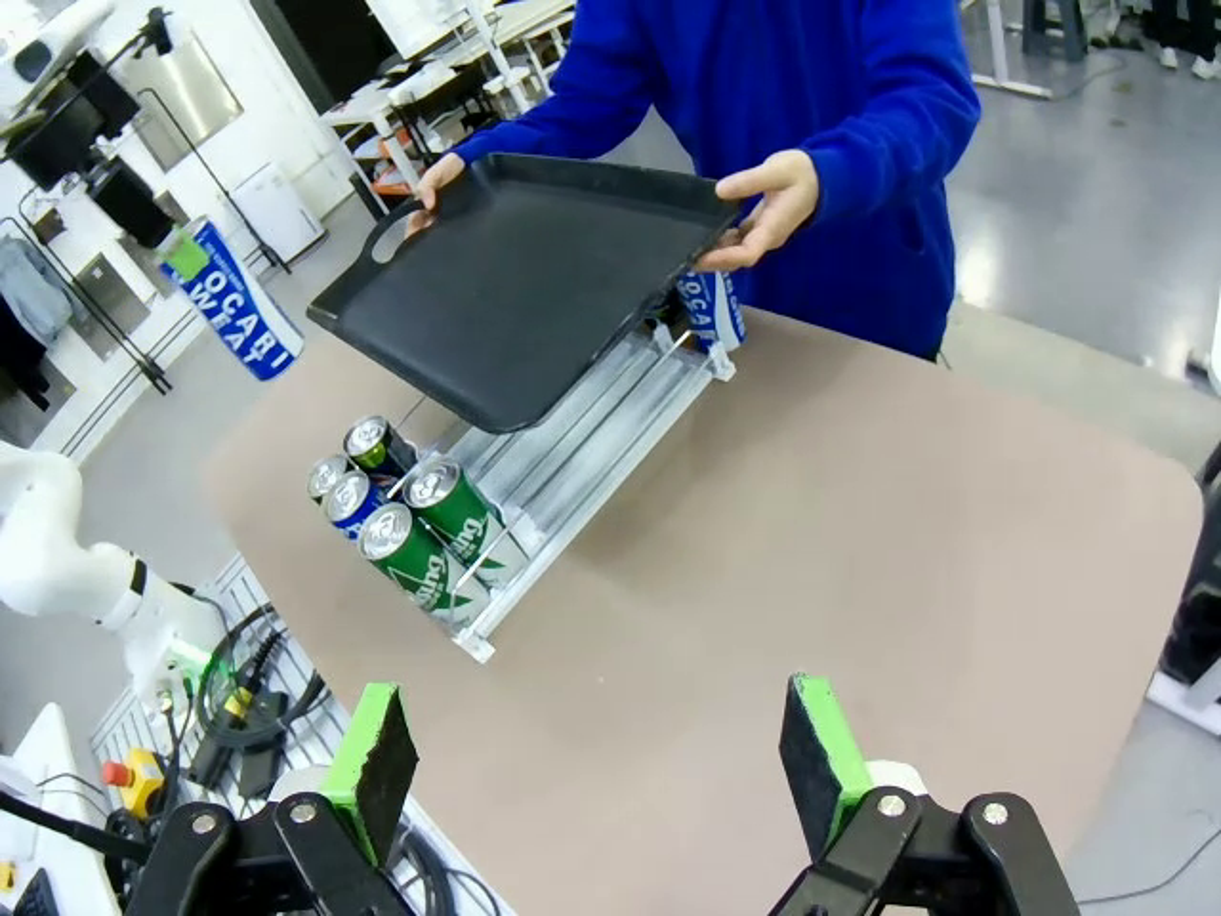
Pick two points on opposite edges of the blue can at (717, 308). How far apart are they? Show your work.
Real size ~ 5.0 cm
Edge pixels: (692, 318), (738, 301)
Apparent size = sqrt((738 - 692)**2 + (318 - 301)**2) = 49 px
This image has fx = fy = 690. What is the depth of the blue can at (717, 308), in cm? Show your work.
Distance from the camera = focal length * real size / apparent size = 690 * 5.0 / 49 = 70.4 cm
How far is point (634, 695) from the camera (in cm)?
52.0
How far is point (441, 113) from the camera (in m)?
2.906
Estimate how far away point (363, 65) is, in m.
3.553
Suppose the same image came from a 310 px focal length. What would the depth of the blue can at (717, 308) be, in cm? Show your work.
Distance from the camera = focal length * real size / apparent size = 310 * 5.0 / 49 = 31.6 cm
